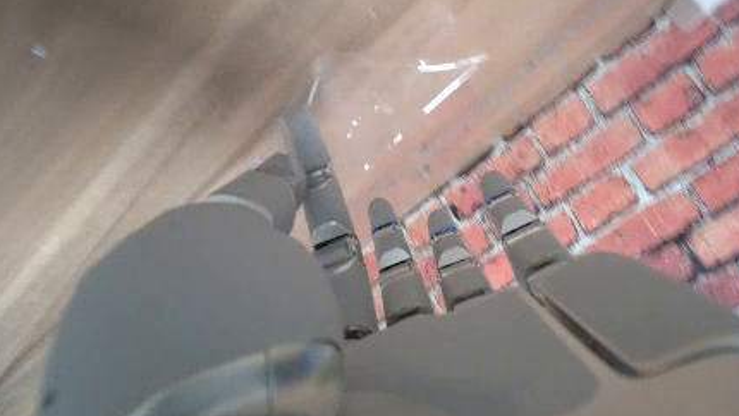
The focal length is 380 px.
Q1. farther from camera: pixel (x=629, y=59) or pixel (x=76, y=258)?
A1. pixel (x=629, y=59)

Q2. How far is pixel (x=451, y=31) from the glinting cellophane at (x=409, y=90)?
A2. about 50 mm

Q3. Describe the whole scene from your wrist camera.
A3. Your grey robotic hand reaches in from the bottom of the view, with its thumb and index finger close together near a piece of shiny, transparent plastic. A blurry brownish surface fills the upper left, and a red brick pattern with pale mortar lines is on the right.

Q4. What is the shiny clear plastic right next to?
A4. It is right next to the tip of your index finger, by your thumb.

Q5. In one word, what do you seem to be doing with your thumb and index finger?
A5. Grasping

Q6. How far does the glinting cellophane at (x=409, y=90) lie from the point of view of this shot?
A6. about 298 mm

